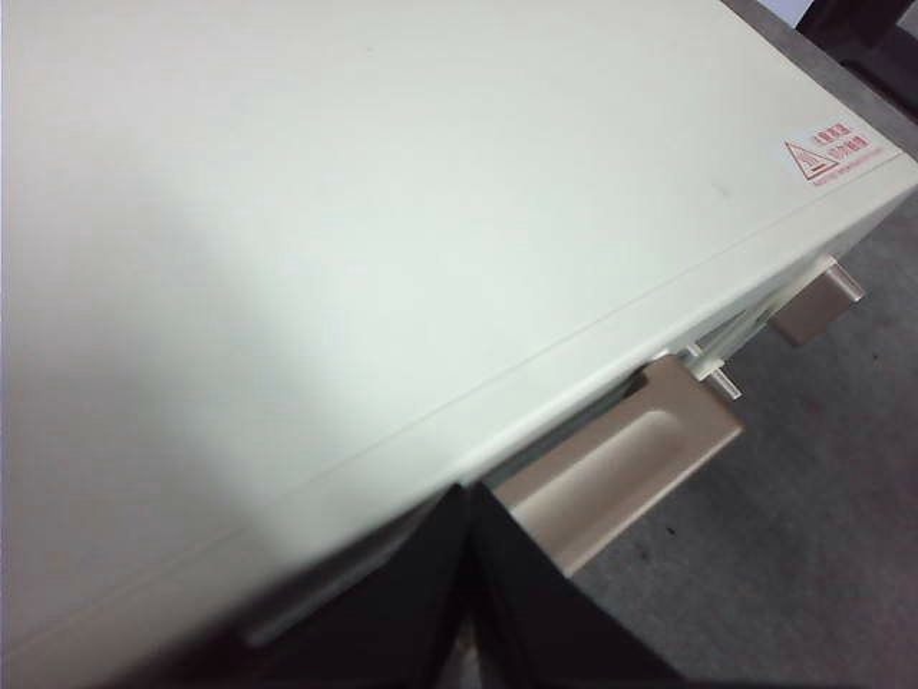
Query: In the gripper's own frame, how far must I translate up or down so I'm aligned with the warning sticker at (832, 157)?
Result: The gripper should go 5.4 centimeters up.
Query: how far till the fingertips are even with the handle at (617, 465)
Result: Close to 2.0 centimeters.
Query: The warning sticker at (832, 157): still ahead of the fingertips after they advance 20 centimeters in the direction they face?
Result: no
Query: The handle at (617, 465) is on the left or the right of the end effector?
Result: My answer: right.
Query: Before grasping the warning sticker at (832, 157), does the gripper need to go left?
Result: no
